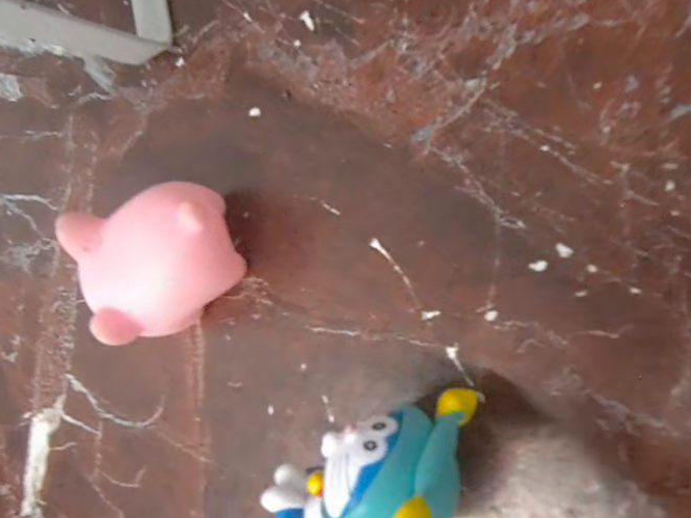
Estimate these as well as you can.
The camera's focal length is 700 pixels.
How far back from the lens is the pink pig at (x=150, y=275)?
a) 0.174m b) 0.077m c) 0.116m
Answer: a) 0.174m
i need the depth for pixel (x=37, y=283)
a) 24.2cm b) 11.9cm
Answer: a) 24.2cm
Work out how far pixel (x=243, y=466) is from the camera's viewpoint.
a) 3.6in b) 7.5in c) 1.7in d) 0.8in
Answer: b) 7.5in
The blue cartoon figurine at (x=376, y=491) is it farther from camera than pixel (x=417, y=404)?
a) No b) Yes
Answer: a) No
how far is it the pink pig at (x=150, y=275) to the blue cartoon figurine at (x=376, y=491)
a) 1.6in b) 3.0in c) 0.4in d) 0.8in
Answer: b) 3.0in
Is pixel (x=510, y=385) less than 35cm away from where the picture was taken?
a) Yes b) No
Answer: a) Yes
